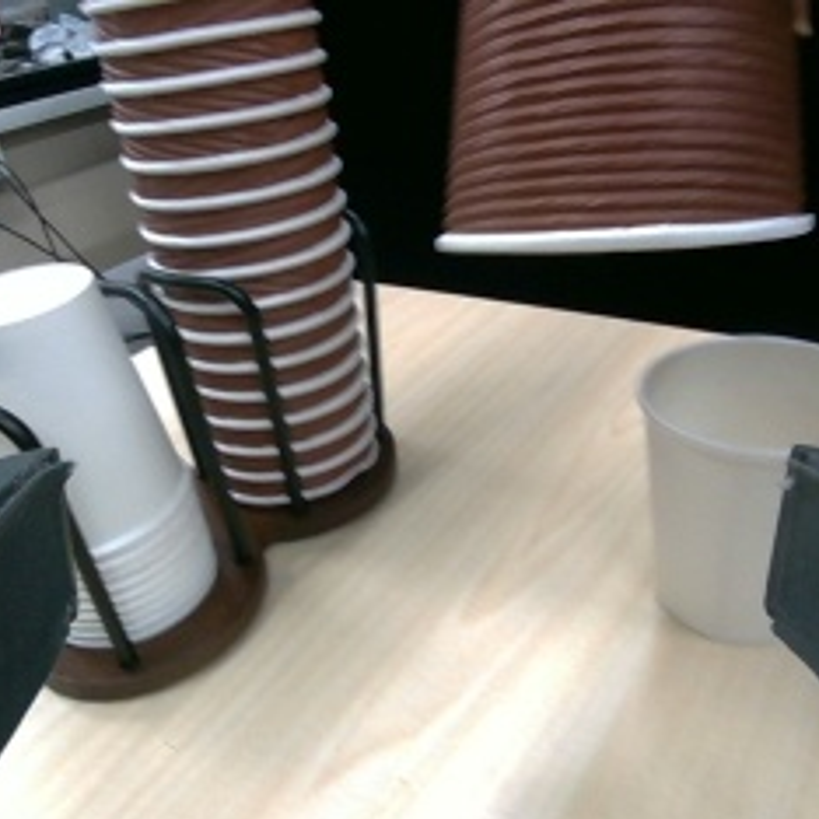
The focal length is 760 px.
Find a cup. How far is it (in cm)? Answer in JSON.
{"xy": [743, 393], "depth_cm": 27.3}
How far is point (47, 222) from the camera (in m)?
1.59
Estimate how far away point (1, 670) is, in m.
0.08
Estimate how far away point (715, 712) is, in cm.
24.9
